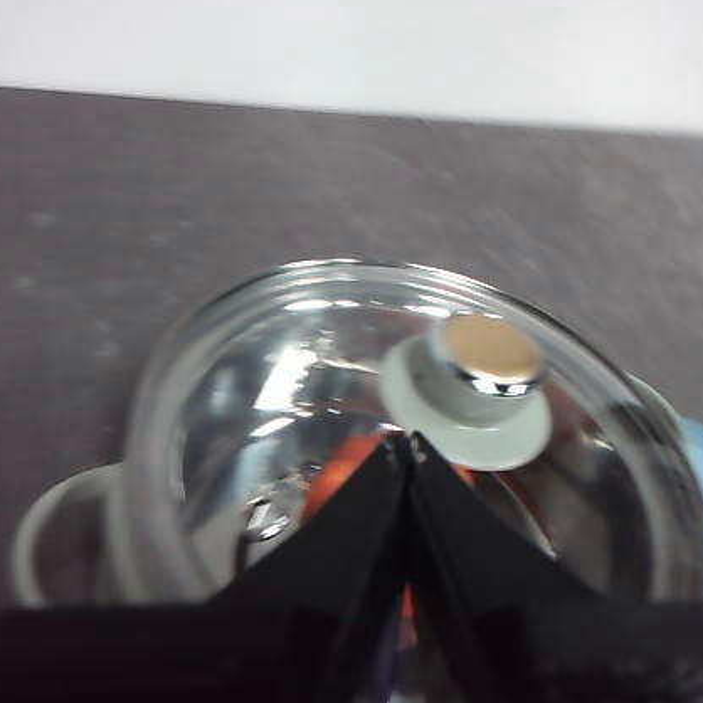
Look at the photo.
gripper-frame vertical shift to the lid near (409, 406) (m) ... down 0.06
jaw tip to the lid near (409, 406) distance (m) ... 0.15
